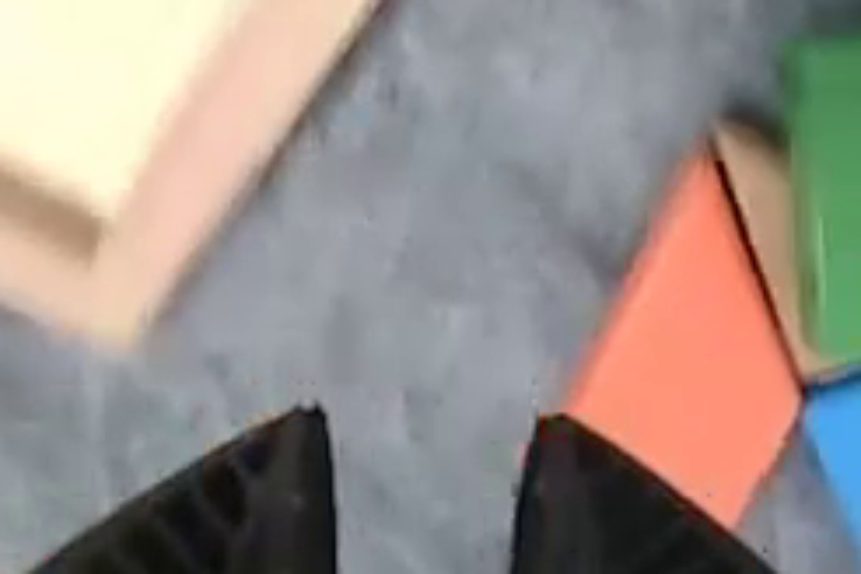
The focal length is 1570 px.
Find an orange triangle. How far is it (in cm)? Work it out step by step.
Pixel: (687, 376)
Endpoints: (623, 291), (792, 376)
Apparent span = √((792 − 623)² + (376 − 291)²) = 189 px
True span ≈ 2.3 cm
Distance from the camera = focal length × true span ÷ apparent span = 1570 × 2.3 ÷ 189 = 19.1 cm
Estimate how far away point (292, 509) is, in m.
0.12
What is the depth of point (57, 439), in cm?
20.9
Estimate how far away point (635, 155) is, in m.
0.19
